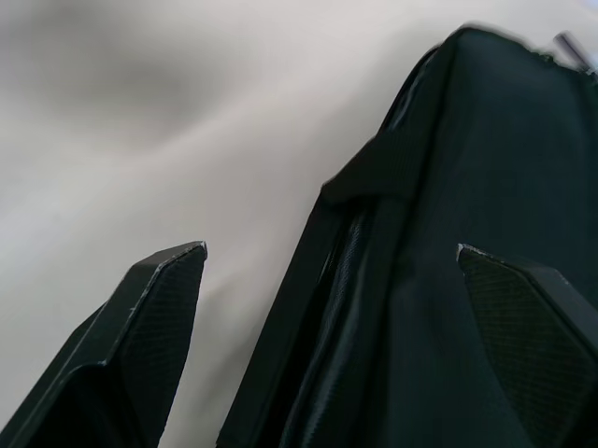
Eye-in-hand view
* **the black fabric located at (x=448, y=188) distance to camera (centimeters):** 15
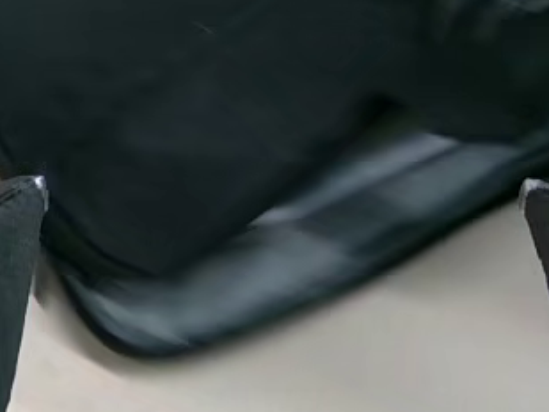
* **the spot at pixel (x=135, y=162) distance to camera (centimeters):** 27
